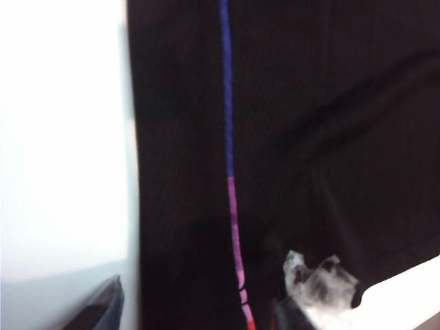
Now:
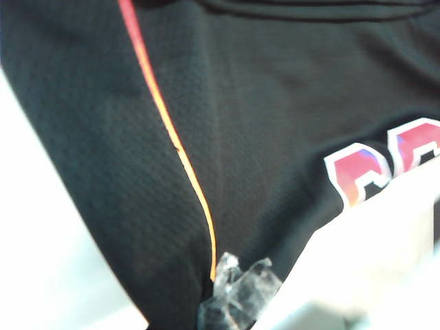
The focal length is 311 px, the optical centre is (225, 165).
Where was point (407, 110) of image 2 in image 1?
out of view
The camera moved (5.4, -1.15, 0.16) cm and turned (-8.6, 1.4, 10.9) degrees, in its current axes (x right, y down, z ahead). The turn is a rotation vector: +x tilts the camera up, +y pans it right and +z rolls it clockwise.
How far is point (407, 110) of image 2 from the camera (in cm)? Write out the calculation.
Same point in image 1: out of view, so can't triangulate
Depth by eye ≈ 26.7 cm
